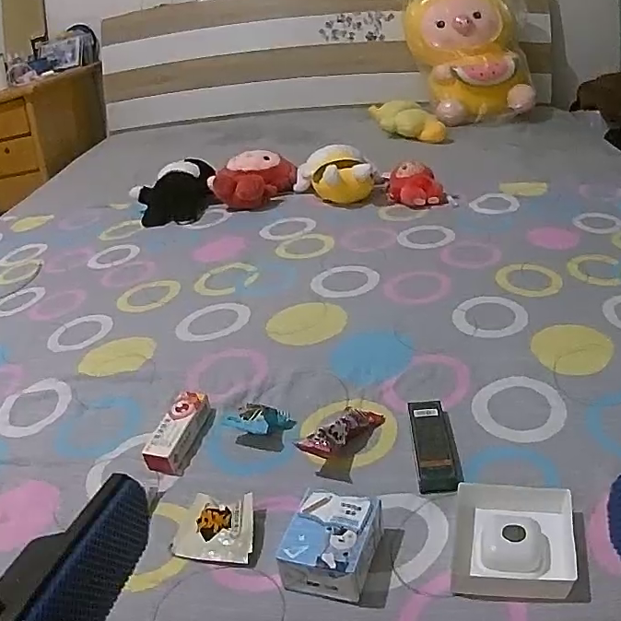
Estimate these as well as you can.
Estimate the camera's range to the box at pixel <327, 544>. [cm]
=> About 40.5 centimetres
Does the box at pixel <327, 544> fit in 5.1 centimetres of space side to side? (Y/N)
=> N
